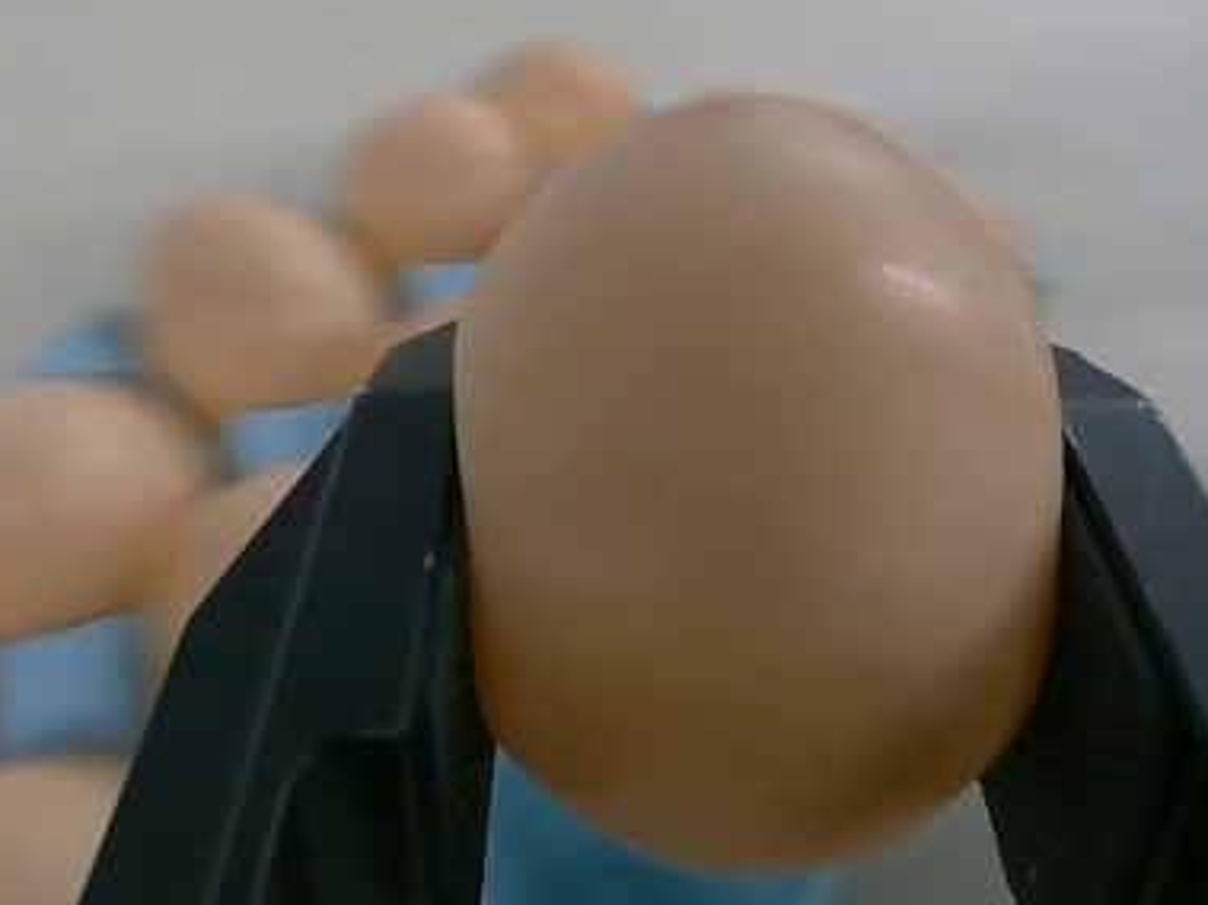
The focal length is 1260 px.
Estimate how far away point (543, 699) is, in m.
0.07
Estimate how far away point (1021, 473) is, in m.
0.07
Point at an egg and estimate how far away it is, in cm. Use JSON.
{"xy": [760, 399], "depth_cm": 6.7}
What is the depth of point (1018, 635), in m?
0.07
